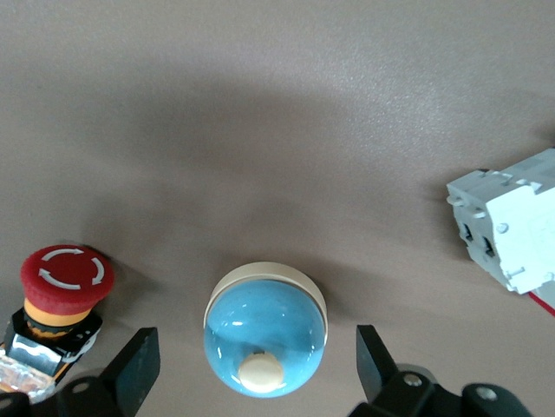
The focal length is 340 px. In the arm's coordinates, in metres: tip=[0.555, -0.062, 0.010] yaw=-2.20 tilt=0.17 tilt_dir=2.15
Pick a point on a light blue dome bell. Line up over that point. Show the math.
Light blue dome bell: pixel (264, 317)
Where the gripper would land: (257, 332)
Offset right in the image ≈ 0.005 m
Offset up in the image ≈ 0.019 m
Image right, in the arm's axes = (cos(yaw), sin(yaw)) = (cos(-2.20), sin(-2.20)) = (-0.589, -0.808)
Image up, in the arm's axes = (-sin(yaw), cos(yaw)) = (0.808, -0.589)
Move = offset right · image right + offset up · image up = 0.005 · (-0.589, -0.808) + 0.019 · (0.808, -0.589) = (0.012, -0.015) m
New position = tip + move = (0.555, -0.062) + (0.012, -0.015) = (0.567, -0.077) m
Distance to move = √(0.012² + (-0.015)²) = 0.019 m
Lined up before moving (within 0.02 m)? 0.019 < 0.02, so yes
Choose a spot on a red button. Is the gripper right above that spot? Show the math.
Red button: pixel (66, 278)
Where the gripper would land: (257, 332)
Offset right in the image ≈ -0.085 m
Offset up in the image ≈ 0.032 m
Image right, in the arm's axes = (cos(yaw), sin(yaw)) = (cos(-2.20), sin(-2.20)) = (-0.589, -0.808)
Image up, in the arm's axes = (-sin(yaw), cos(yaw)) = (0.808, -0.589)
Move = offset right · image right + offset up · image up = -0.085 · (-0.589, -0.808) + 0.032 · (0.808, -0.589) = (0.076, 0.050) m
New position = tip + move = (0.555, -0.062) + (0.076, 0.050) = (0.631, -0.012) m
Distance to move = √(0.076² + 0.050²) = 0.091 m
Lined up (within 0.02 m)? 0.091 ≥ 0.02, so no
